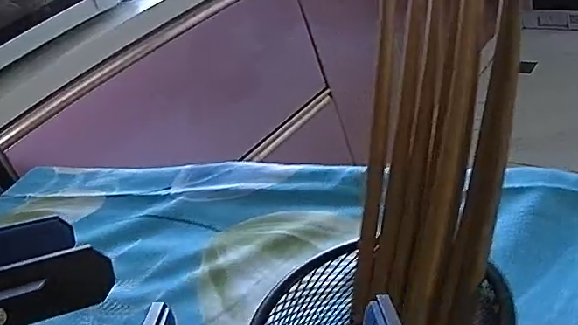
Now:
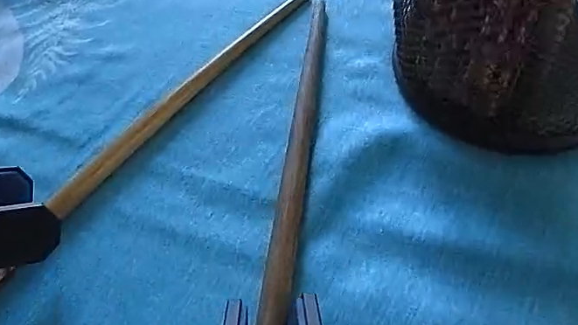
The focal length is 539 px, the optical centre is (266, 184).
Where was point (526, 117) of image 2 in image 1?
out of view
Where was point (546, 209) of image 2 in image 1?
out of view
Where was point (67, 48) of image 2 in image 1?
out of view
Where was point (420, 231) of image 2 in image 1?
out of view
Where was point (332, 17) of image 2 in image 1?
out of view
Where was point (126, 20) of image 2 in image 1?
out of view
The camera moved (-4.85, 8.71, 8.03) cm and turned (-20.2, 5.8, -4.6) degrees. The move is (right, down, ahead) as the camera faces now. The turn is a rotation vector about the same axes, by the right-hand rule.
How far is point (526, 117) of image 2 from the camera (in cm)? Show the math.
Match in image 1: out of view, so can't triangulate
Estimated depth: about 13.8 cm
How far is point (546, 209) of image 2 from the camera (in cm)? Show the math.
Match in image 1: out of view, so can't triangulate
Estimated depth: about 13.2 cm
